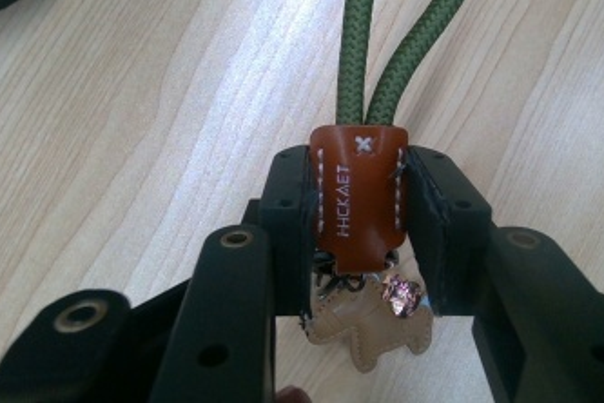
(1) Can the hand, opened 50 millimeters, get around the brown leather tag at [356, 153]? Return JSON.
Solution: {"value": true}
(2) Whats the length of the brown leather tag at [356, 153]
Use mm. Roughly is fine. Return JSON.
Solution: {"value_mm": 34}
